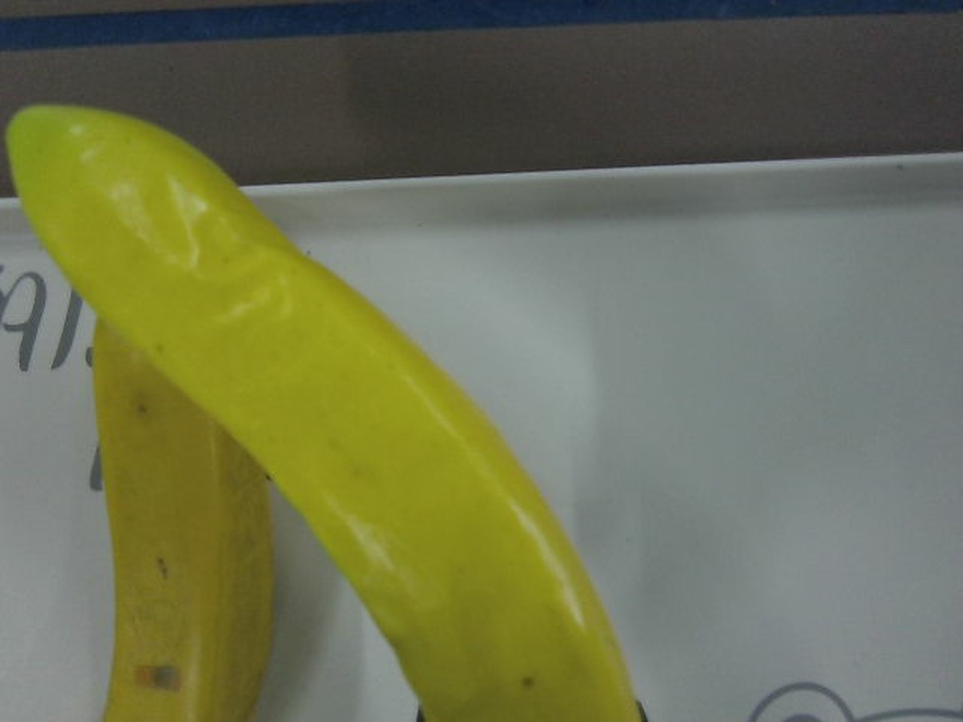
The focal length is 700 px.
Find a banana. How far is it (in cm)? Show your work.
Pixel: (407, 482)
Edge pixels: (265, 468), (414, 346)
Span in pixels = √((414 - 265)² + (468 - 346)²) = 193 px
Actual span ≈ 3.7 cm
Distance = focal length · actual span / span in pixels = 700 · 3.7 / 193 = 13.4 cm
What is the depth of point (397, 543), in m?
0.128
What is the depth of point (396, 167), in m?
0.208
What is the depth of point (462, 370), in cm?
20.7
